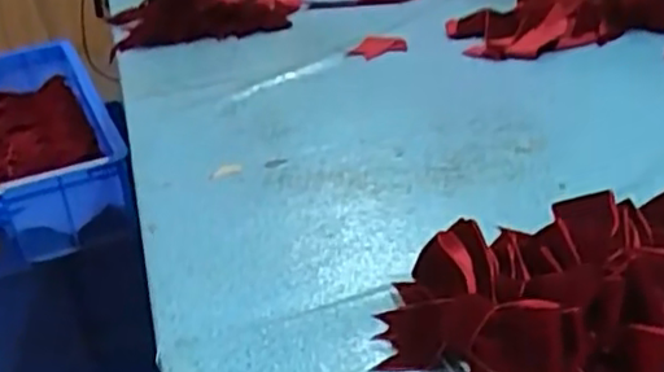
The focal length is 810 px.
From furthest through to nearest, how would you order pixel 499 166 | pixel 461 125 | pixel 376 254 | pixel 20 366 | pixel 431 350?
1. pixel 20 366
2. pixel 461 125
3. pixel 499 166
4. pixel 376 254
5. pixel 431 350

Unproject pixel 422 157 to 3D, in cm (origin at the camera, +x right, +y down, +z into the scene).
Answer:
(7.9, -2.5, 71.2)

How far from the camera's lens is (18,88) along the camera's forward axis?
56.80 inches

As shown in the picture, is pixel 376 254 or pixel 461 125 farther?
pixel 461 125

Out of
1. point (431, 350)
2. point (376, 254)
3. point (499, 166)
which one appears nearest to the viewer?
point (431, 350)

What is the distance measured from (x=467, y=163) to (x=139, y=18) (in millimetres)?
778

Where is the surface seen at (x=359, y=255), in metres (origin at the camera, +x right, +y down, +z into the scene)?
(0.020, 0.049, 0.574)

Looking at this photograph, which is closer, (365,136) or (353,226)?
(353,226)

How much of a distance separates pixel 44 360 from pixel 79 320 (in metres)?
0.100

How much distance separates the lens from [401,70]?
951 millimetres

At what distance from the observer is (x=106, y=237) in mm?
1058

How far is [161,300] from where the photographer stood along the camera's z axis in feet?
1.830

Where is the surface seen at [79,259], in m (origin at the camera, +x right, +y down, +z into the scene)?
(-0.335, 0.098, 1.091)

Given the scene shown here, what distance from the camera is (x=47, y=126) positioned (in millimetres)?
1307

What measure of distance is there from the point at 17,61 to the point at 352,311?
1158 millimetres

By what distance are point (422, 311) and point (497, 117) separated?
1.164 ft

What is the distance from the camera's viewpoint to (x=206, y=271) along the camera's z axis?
23.56 inches

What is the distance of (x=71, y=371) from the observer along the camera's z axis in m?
1.214

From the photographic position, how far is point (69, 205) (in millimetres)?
1013

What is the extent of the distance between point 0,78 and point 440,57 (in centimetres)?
85.3

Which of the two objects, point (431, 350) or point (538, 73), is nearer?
point (431, 350)

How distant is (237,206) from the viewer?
0.686 meters

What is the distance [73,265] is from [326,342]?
2.300 feet
